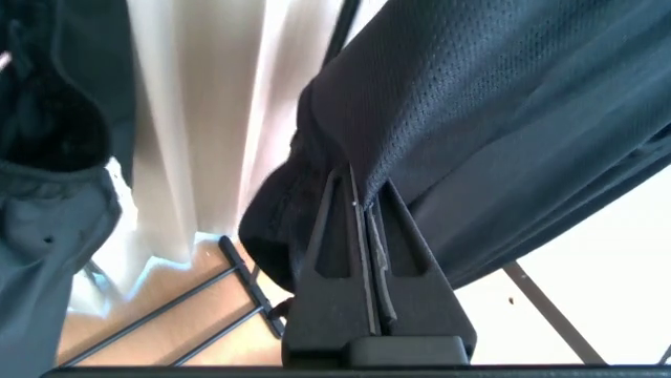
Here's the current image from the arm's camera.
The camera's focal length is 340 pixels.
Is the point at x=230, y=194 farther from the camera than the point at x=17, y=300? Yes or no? yes
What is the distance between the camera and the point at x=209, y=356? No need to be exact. about 105 cm
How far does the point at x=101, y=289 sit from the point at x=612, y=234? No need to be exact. about 164 cm
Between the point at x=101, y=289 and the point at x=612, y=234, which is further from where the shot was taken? the point at x=612, y=234
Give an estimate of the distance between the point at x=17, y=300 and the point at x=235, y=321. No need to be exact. about 92 cm
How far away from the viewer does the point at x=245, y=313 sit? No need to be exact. about 114 cm
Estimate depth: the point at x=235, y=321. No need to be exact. about 112 cm
